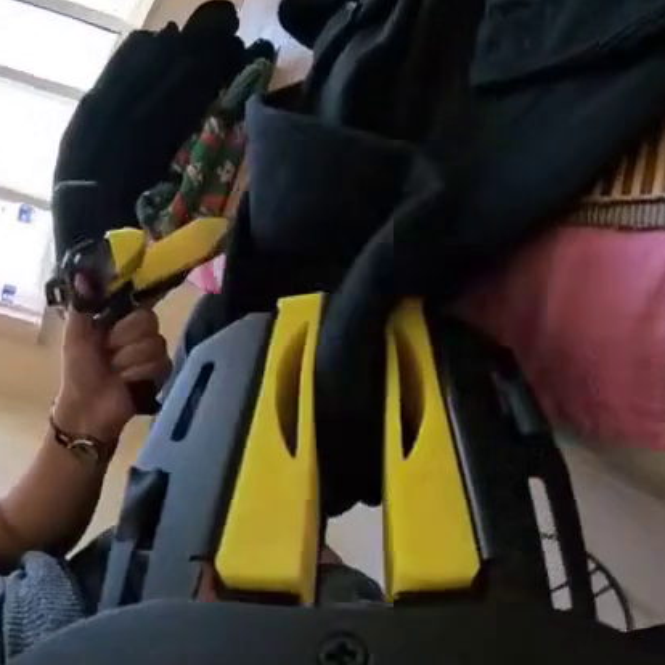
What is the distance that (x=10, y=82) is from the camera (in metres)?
1.251

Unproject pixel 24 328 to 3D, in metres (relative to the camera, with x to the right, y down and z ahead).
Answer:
(-1.076, -0.005, 1.361)

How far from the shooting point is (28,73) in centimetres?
126.4

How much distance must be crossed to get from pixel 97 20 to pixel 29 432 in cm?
150.4

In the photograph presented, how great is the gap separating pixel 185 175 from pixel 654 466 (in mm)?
554

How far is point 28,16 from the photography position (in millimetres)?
1216

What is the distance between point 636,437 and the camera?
132mm

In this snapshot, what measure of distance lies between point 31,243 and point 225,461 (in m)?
1.721

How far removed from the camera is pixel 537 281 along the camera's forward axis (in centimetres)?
15.8

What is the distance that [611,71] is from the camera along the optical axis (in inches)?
4.88

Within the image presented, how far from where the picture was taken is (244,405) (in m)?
0.086

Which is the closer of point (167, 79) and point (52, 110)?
point (167, 79)

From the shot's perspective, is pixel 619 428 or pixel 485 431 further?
pixel 619 428

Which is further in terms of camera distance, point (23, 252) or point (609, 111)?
point (23, 252)

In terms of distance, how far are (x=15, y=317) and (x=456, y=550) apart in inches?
66.55

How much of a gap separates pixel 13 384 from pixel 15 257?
0.453 m

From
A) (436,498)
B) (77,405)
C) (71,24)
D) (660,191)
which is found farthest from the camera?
(71,24)

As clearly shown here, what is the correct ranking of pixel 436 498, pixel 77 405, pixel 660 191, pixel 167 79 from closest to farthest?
1. pixel 436 498
2. pixel 660 191
3. pixel 77 405
4. pixel 167 79

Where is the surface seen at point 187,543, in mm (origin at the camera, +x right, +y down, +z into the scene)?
(-23, 33, 64)

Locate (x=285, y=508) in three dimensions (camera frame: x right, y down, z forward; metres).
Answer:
(-0.008, 0.028, 0.069)

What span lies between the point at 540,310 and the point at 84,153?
57.0 centimetres

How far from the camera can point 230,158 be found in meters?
0.549

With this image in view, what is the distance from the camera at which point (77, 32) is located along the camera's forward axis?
132.5 centimetres
